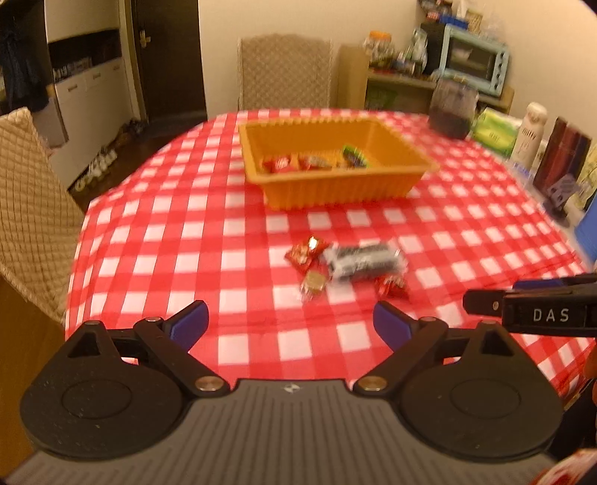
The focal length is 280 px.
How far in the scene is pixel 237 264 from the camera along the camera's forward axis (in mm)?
310

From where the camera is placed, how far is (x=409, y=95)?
4.569ft

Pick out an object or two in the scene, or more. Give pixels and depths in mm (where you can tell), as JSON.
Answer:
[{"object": "gold candy", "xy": [313, 284], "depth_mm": 277}, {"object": "red candy", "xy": [306, 252], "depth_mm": 304}, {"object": "orange tray", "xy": [335, 188], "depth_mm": 363}, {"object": "black-and-clear pack", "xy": [360, 261]}]

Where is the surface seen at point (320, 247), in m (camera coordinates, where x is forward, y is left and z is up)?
(0.309, -0.032, -0.013)

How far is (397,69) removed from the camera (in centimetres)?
111.7

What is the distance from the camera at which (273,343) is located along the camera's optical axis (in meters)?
0.240

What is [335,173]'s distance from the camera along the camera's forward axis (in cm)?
32.7

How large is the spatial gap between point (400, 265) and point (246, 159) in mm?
230

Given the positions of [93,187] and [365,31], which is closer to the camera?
[365,31]

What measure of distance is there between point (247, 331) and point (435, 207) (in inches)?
13.10

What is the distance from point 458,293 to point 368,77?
1.045 m

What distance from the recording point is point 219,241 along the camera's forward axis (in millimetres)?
336

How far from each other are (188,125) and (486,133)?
2.782 meters

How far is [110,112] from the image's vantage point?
6.991ft

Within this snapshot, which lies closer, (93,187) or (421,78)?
(421,78)

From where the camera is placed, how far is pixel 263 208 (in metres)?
0.382

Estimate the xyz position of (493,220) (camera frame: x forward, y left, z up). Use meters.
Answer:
(0.377, -0.339, 0.025)

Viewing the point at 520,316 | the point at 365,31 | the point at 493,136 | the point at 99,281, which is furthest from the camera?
the point at 365,31
